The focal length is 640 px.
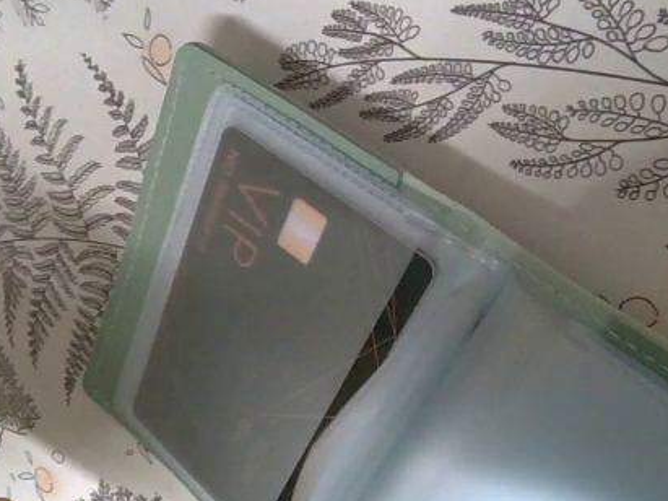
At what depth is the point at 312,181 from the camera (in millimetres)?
130

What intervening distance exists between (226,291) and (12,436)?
0.121 m

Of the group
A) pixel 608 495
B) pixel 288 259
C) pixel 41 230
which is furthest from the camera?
pixel 41 230

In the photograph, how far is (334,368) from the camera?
0.130 metres

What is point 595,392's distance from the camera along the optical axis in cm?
10.8

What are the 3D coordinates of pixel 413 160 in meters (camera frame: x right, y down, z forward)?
(0.015, -0.017, 0.127)

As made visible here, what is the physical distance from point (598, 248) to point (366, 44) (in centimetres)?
5.9

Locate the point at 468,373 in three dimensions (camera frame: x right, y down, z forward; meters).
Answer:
(0.025, 0.023, 0.118)

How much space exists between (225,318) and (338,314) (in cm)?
3.1

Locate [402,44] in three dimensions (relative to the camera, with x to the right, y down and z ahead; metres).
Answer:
(0.013, -0.039, 0.126)

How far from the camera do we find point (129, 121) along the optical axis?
0.537ft

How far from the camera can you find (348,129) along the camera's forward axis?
133 millimetres

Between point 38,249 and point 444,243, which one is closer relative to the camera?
point 444,243

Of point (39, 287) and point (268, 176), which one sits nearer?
point (268, 176)

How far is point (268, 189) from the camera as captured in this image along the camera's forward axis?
0.136 metres

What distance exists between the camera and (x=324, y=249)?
0.424ft

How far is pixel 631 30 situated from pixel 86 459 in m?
0.180

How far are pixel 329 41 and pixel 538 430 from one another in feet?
0.282

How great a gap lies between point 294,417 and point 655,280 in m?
0.075

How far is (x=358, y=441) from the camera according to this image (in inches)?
5.01

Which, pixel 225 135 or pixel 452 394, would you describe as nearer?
pixel 452 394

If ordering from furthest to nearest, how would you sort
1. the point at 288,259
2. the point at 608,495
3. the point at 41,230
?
the point at 41,230, the point at 288,259, the point at 608,495

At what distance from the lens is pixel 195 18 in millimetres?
149
